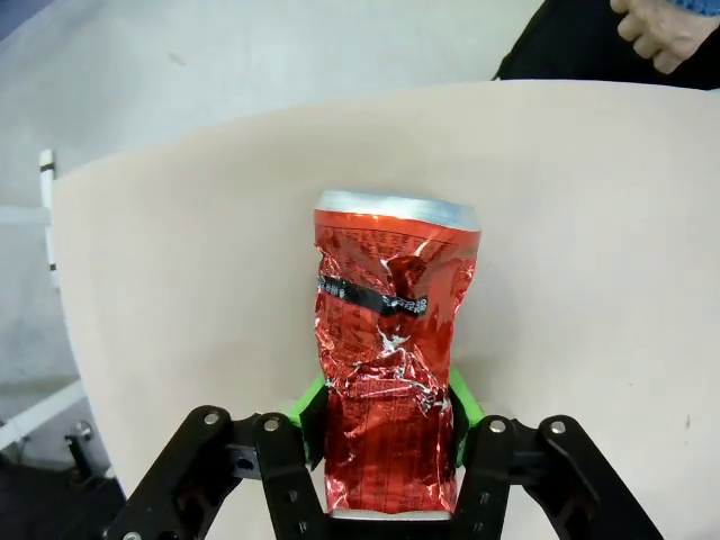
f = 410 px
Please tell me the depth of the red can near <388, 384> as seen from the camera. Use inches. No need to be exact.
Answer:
The red can near <388, 384> has a depth from the camera of 5 inches.
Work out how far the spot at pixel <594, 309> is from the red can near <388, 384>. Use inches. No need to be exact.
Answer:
Straight-line distance, the spot at pixel <594, 309> to the red can near <388, 384>: 4 inches.
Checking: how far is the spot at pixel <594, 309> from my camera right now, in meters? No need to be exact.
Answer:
In this image, the depth of the spot at pixel <594, 309> is roughly 0.15 meters.
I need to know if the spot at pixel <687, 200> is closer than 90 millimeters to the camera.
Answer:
no
